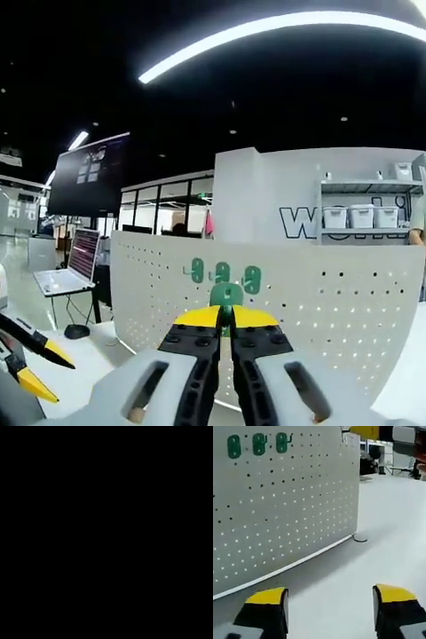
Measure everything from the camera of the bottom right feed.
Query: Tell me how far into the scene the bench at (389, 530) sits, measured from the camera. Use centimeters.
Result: 61.6 cm
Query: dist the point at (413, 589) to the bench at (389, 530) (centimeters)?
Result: 32.0 cm
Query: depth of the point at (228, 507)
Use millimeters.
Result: 286 mm
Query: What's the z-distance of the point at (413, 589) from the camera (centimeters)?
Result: 33.8 cm
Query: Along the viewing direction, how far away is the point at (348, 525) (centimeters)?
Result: 55.4 cm
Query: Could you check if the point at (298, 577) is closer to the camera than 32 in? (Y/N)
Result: Y
